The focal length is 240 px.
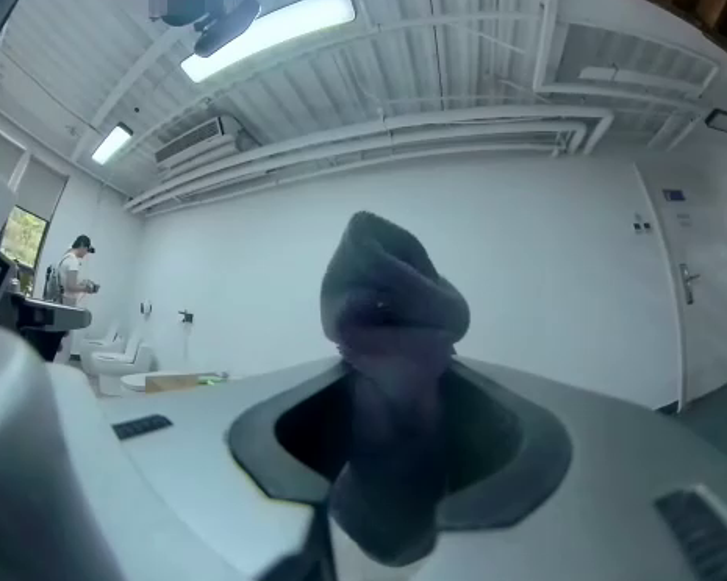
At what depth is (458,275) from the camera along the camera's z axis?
60.34 inches

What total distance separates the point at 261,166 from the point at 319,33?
1293 mm

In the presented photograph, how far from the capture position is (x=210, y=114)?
5.570ft

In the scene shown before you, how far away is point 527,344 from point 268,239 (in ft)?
7.503

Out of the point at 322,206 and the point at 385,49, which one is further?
the point at 322,206

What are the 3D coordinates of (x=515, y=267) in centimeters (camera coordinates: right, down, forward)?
(102.2, -12.4, 140.1)

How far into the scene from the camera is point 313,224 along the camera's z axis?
6.636 feet

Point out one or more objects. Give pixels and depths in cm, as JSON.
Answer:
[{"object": "cloth", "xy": [393, 306], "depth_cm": 9.3}]

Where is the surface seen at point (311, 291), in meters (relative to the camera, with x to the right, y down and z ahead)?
(-0.412, 0.011, 1.917)

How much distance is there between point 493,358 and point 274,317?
5.560 ft

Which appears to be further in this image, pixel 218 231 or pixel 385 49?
pixel 218 231

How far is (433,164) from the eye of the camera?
1.715m

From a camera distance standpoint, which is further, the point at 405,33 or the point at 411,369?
the point at 405,33

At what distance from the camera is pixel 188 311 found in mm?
2438

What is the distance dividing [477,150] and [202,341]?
318.5 centimetres

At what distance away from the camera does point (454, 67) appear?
1109mm

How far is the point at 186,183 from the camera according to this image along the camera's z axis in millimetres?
2362

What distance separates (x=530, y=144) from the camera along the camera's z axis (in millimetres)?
1303
